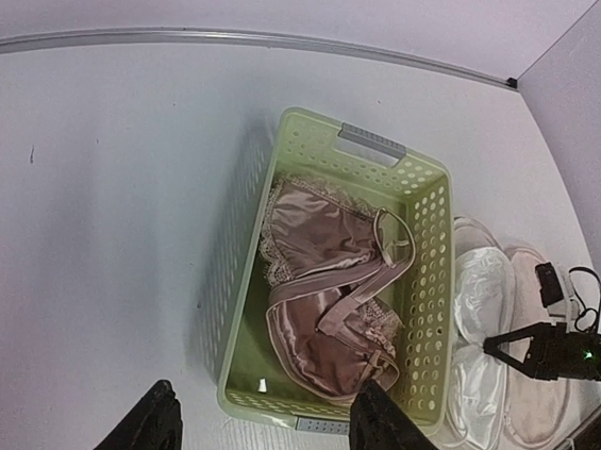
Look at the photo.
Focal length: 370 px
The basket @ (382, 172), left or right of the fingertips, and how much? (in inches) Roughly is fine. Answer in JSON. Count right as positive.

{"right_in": 5}

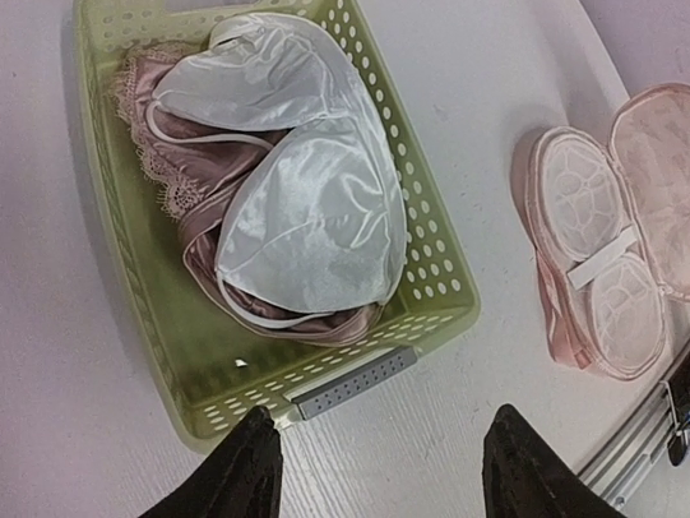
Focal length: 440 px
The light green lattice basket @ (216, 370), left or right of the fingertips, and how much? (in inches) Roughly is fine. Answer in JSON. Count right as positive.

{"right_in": -5}

